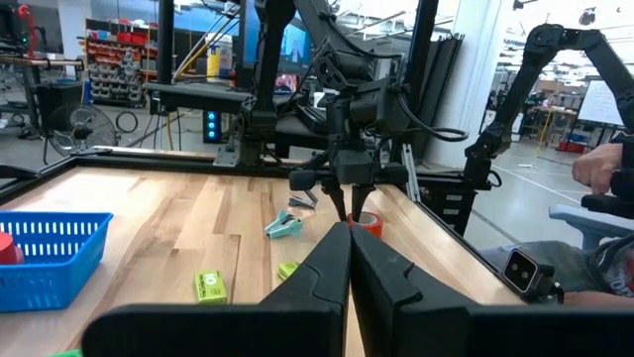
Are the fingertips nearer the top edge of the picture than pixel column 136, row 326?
Yes
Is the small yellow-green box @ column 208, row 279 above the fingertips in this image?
No
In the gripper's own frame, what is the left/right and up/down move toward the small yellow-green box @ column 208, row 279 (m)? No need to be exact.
Left: 0.14 m, then down: 0.17 m
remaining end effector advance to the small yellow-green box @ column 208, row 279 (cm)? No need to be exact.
About 21 cm
